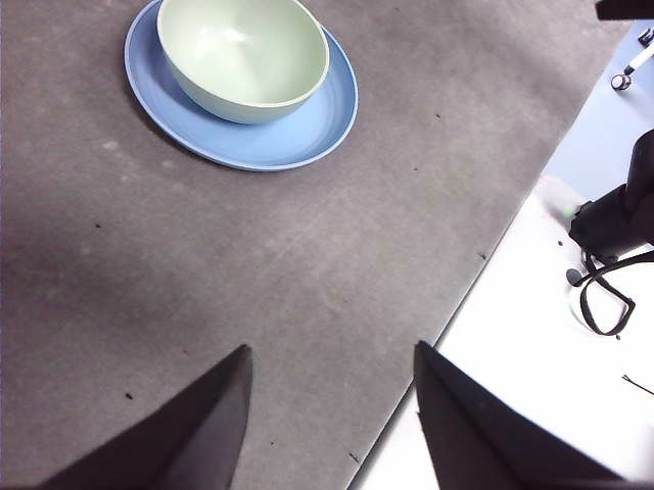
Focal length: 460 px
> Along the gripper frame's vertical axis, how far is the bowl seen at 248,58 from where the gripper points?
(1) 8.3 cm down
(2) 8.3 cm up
2
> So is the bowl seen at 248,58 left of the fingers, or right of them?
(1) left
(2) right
1
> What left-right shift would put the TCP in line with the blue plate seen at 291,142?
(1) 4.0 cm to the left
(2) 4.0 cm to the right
1
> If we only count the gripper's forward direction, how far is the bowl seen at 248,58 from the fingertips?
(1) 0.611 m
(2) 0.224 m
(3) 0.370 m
3
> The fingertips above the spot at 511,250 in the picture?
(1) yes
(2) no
2
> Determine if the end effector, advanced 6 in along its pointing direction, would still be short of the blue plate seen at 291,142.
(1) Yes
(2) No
1
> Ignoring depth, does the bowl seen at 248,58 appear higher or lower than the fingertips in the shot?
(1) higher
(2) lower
1
